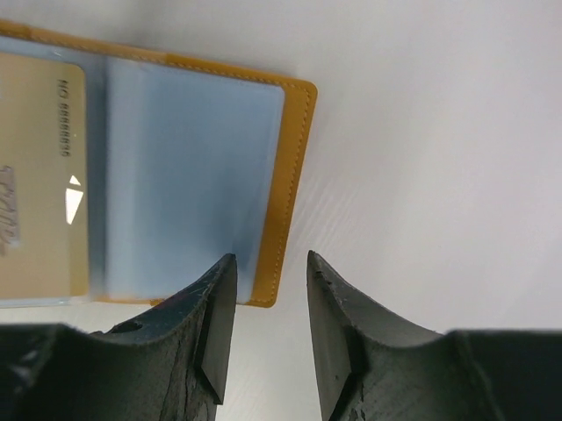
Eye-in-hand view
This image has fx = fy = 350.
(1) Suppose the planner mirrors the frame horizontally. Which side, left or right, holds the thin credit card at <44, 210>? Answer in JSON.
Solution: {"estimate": "right"}
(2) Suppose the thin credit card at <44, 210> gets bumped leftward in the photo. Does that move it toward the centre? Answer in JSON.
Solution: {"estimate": "no"}
